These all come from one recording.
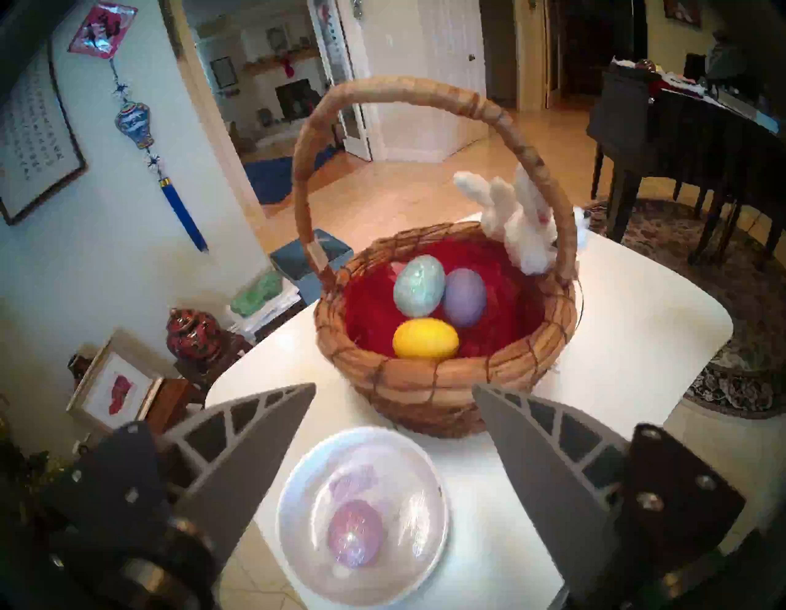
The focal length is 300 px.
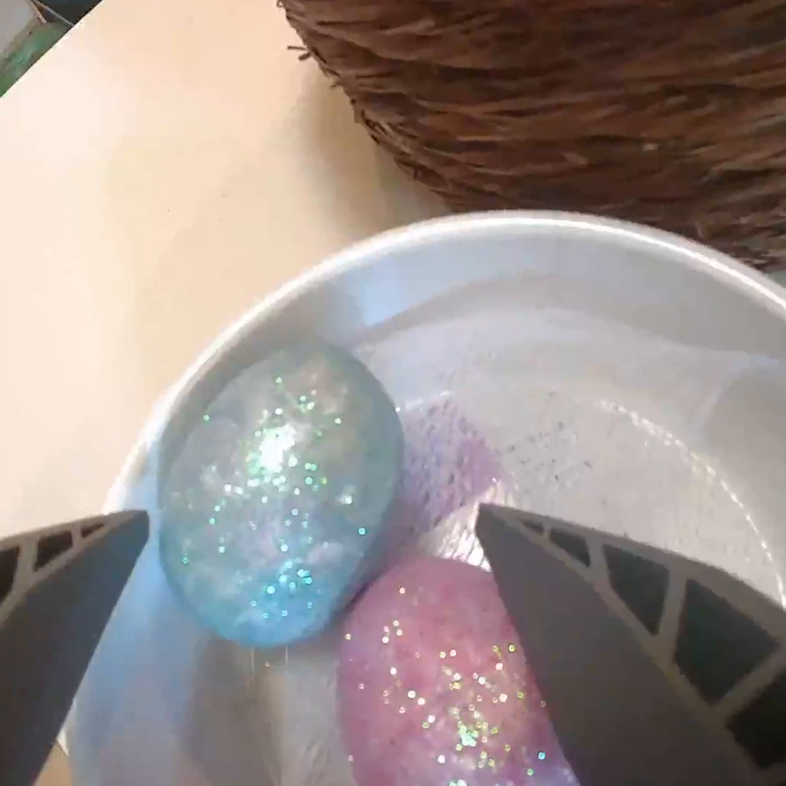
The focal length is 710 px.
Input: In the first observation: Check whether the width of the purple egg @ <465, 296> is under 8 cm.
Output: yes
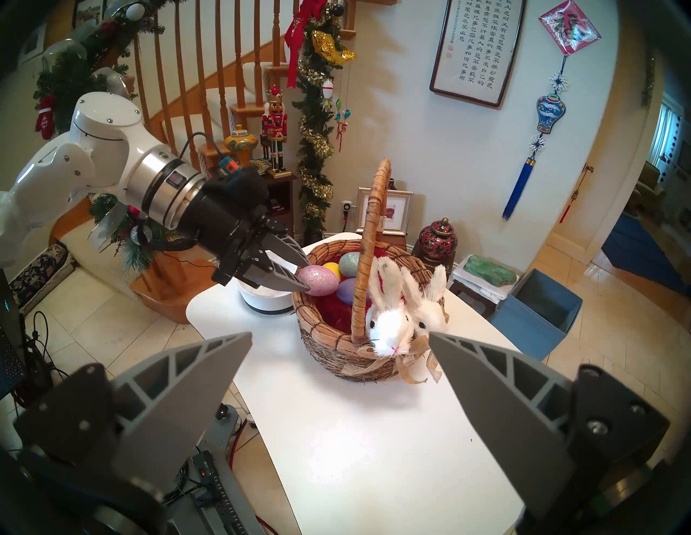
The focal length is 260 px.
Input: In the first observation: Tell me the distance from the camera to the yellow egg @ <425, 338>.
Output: 23.1 cm
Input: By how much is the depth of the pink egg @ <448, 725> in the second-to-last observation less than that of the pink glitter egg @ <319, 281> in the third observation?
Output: 24.9 cm
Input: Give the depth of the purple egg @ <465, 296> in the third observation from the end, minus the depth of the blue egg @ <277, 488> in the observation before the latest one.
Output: 13.4 cm
